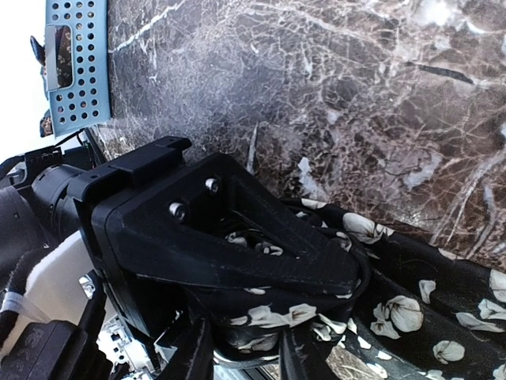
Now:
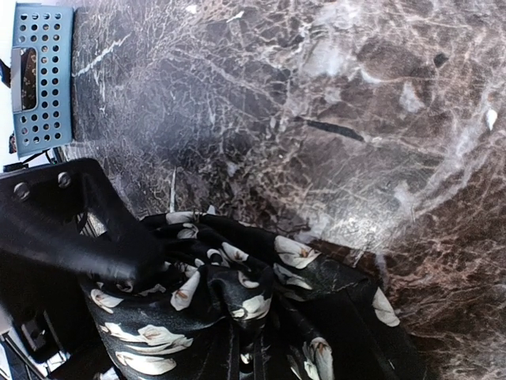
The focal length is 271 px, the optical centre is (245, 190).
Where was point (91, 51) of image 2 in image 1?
[135, 22]
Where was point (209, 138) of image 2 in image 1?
[304, 88]
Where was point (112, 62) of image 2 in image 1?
[167, 27]
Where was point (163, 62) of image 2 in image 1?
[240, 18]
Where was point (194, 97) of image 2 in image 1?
[285, 48]
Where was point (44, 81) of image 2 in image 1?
[80, 59]
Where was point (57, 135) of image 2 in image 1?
[95, 113]
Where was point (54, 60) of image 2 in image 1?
[90, 37]
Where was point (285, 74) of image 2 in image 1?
[393, 23]
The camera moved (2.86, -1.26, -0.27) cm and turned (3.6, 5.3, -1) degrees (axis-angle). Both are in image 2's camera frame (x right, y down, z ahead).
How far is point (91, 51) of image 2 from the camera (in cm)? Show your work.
Same point in image 1: (135, 22)
Lens distortion: too large to triangulate
Depth ≈ 20.7 cm
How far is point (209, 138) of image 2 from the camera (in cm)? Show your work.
Same point in image 1: (304, 88)
Lens distortion: too large to triangulate
Depth ≈ 10.5 cm
